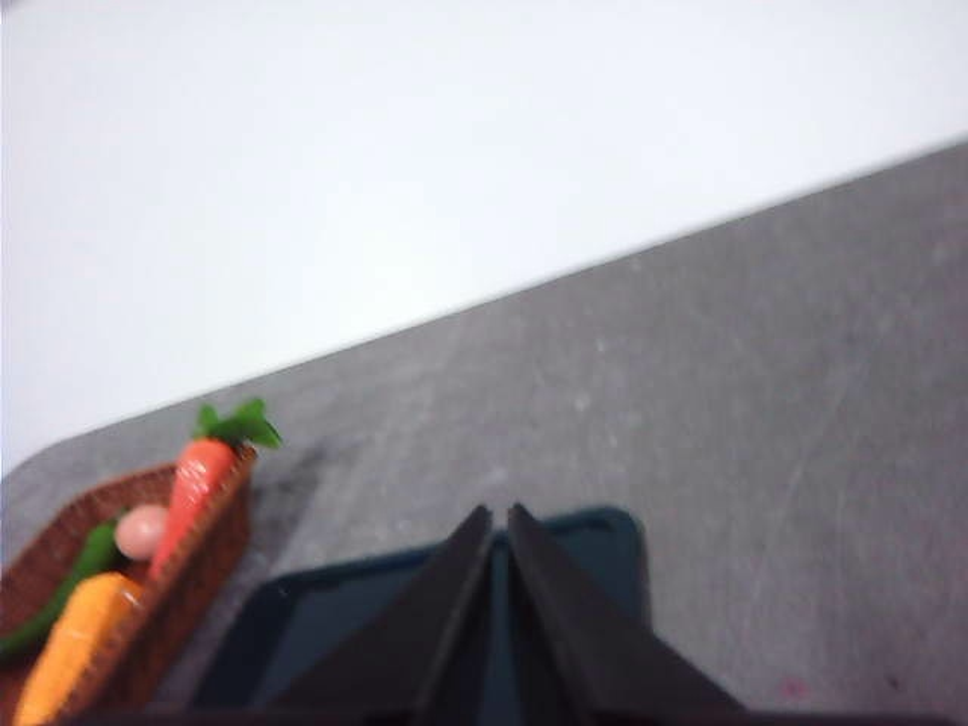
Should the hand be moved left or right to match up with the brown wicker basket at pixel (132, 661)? left
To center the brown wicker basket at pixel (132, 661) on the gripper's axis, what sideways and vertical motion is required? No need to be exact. 0.21 meters left, then 0.23 meters down
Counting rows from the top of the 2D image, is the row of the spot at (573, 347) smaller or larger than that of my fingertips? smaller
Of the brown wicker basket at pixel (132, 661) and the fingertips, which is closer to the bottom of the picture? the brown wicker basket at pixel (132, 661)
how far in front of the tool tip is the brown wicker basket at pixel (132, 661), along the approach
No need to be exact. 0.20 meters
